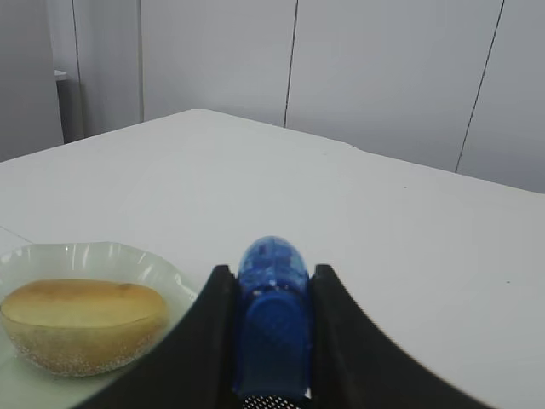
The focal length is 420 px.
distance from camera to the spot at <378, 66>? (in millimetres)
Around 870 millimetres.
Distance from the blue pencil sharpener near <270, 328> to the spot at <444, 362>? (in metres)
Just about 0.331 metres.
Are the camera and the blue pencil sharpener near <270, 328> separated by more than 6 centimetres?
yes
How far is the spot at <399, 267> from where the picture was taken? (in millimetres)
Around 493 millimetres.
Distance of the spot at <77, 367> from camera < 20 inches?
yes
